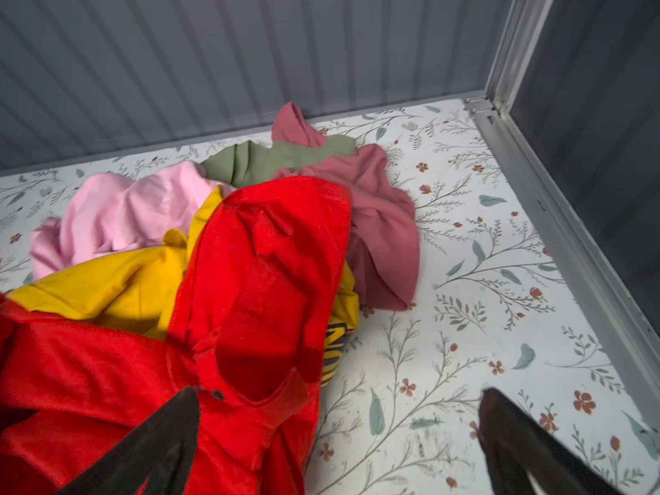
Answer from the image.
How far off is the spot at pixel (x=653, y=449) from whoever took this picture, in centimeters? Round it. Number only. 21
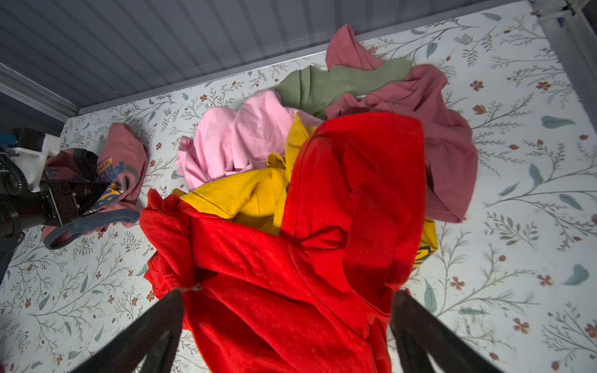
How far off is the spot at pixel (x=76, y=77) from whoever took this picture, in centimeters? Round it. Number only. 55
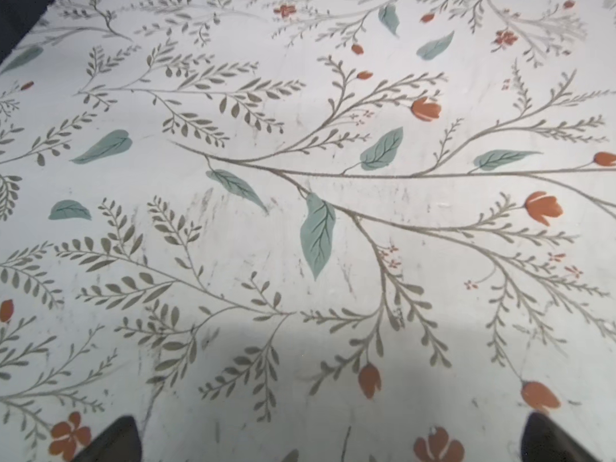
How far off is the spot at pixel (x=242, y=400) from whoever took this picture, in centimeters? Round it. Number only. 14
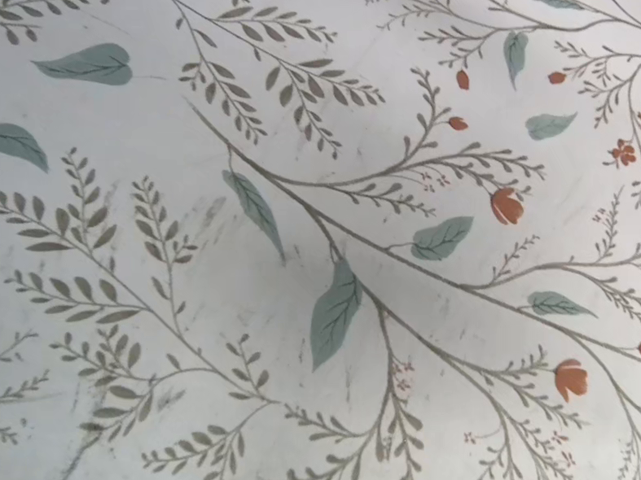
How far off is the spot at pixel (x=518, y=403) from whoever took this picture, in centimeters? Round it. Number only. 20
